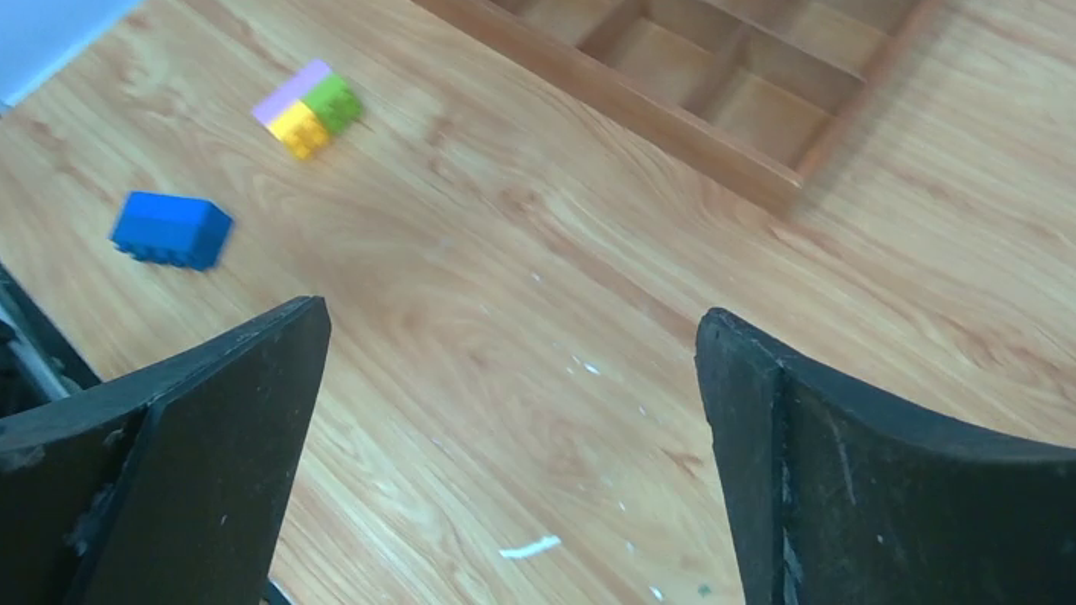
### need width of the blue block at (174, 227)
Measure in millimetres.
46 mm

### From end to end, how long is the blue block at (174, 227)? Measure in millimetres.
72 mm

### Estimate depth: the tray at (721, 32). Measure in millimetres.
460 mm

